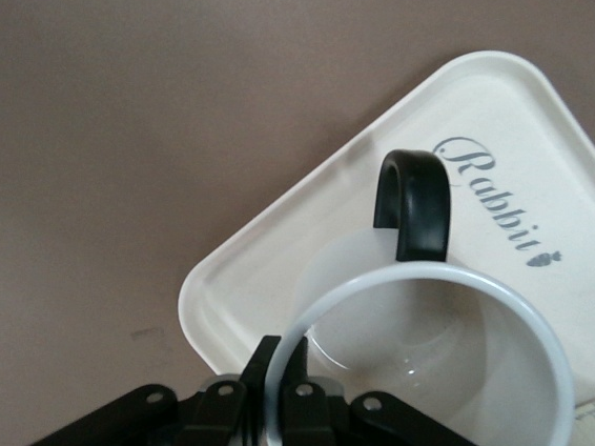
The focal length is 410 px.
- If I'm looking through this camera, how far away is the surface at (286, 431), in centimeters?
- 9.4 cm
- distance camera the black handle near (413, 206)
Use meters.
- 0.113 m
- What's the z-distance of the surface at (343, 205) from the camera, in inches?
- 8.3 in
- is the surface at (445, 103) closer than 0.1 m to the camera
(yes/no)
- No
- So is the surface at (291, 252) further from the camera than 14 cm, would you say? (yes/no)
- Yes
